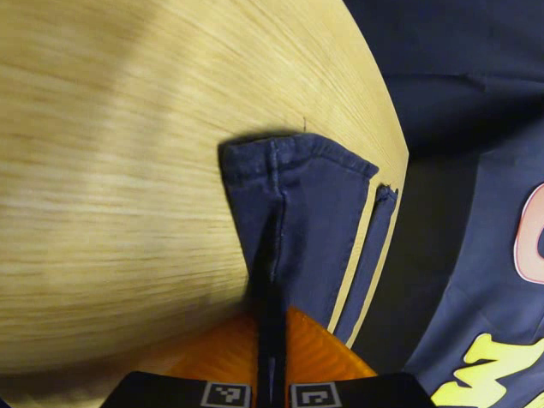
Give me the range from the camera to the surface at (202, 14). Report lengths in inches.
2.5 inches

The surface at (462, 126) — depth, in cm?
50.1 centimeters

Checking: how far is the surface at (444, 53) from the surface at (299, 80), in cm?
54.5 centimeters

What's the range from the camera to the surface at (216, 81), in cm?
8.1 centimeters

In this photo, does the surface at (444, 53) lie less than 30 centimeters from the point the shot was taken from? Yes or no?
no

